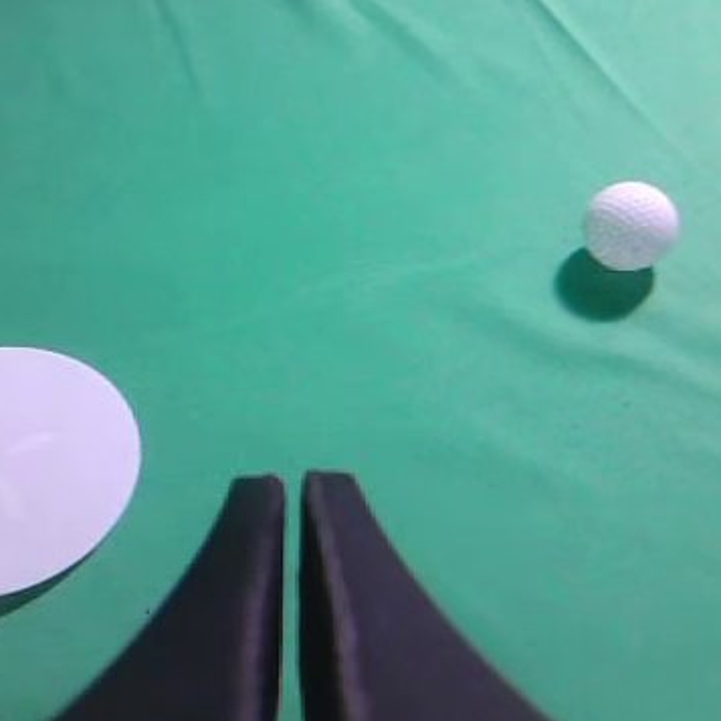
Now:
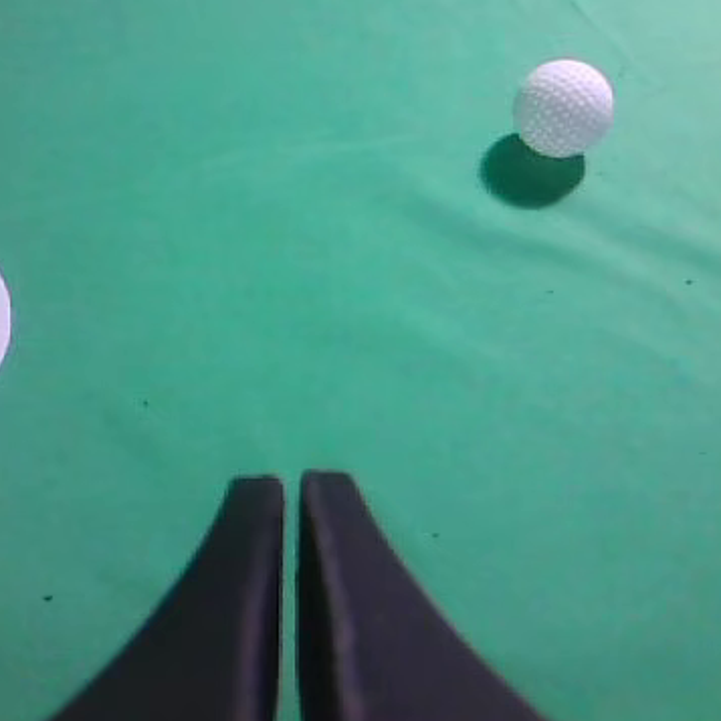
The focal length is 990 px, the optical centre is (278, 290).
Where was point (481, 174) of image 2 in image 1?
[555, 289]
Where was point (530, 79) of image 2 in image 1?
[597, 202]
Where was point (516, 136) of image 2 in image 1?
[586, 250]
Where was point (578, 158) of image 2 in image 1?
[647, 271]
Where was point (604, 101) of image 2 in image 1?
[668, 221]
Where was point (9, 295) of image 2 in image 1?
[137, 426]
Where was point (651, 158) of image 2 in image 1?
[717, 267]
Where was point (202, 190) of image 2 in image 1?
[300, 317]
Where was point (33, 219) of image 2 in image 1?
[153, 351]
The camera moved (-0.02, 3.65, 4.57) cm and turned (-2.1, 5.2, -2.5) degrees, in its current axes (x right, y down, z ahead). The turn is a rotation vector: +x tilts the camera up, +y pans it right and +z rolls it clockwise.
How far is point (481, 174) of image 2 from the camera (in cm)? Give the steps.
In image 1: (555, 289)
Lens distortion: small
Corrected for the turn = (555, 289) rotated by (2.1, -5.2, 2.5) degrees = (461, 263)
Shift in y = 263 - 174 = 89 px
Pixels from centre = 263 - 290 = -27 px
Depth = (focal length * move down - pixels from centre * move ahead) / shift = (990 * 3.65 - (-27) * 4.57) / 89 = (3613.5 - (-123.39)) / 89 = 3736.89 / 89 = 42.0 cm
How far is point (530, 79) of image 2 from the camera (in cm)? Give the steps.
In image 1: (597, 202)
Lens distortion: small
Corrected for the turn = (597, 202) rotated by (2.1, -5.2, 2.5) degrees = (506, 180)
Shift in y = 180 - 79 = 101 px
Pixels from centre = 180 - 290 = -110 px
Depth = (focal length * move down - pixels from centre * move ahead) / shift = (990 * 3.65 - (-110) * 4.57) / 101 = (3613.5 - (-502.7)) / 101 = 4116.2 / 101 = 40.8 cm
